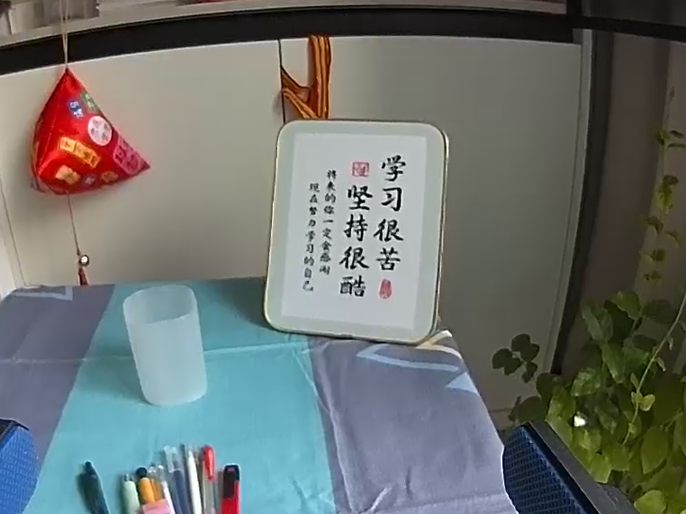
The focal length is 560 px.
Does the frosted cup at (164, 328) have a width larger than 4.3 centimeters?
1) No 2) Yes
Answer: 2) Yes
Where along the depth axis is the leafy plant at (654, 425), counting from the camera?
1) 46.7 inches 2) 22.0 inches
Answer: 2) 22.0 inches
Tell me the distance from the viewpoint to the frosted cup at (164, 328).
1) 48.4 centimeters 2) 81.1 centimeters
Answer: 1) 48.4 centimeters
